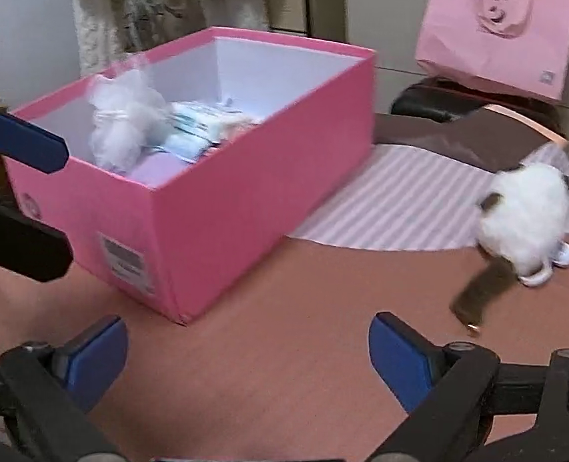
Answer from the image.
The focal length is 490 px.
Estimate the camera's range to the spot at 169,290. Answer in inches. 12.1
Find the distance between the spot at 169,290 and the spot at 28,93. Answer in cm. 155.9
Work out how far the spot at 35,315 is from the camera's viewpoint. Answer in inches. 13.3
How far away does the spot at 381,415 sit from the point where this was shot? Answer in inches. 10.6
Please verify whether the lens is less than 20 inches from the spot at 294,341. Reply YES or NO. YES.
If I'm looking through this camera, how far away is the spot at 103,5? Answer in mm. 1069
